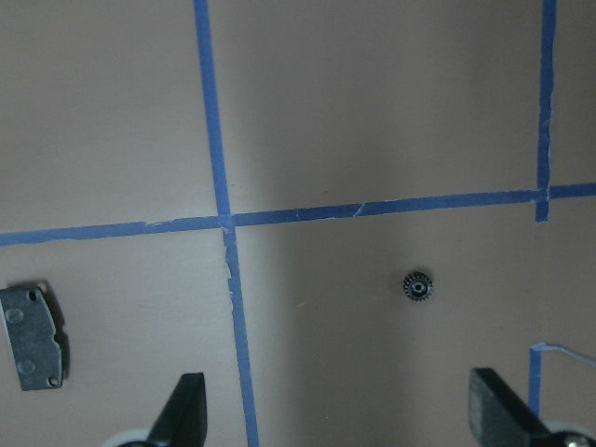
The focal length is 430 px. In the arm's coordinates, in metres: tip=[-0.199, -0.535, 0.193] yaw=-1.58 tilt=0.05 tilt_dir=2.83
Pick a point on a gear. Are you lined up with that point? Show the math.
Gear: at (416, 283)
Going straight down, the gripper lands at: (321, 261)
Error right in the picture ≈ 0.074 m
Error up in the picture ≈ -0.018 m
Picture right, in the arm's axes = (cos(yaw), sin(yaw)) = (cos(-1.58), sin(-1.58)) = (-0.009, -1.000)
Picture up, in the arm's axes = (-sin(yaw), cos(yaw)) = (1.000, -0.009)
Move = error right × picture right + error up × picture up = 0.074 × (-0.009, -1.000) + (-0.018) × (1.000, -0.009) = (-0.019, -0.074) m
Target = tip + move = (-0.199, -0.535) + (-0.019, -0.074) = (-0.218, -0.609) m
Length of the move = √((-0.019)² + (-0.074)²) = 0.076 m
Lined up (within 0.02 m)? 0.076 ≥ 0.02, so no
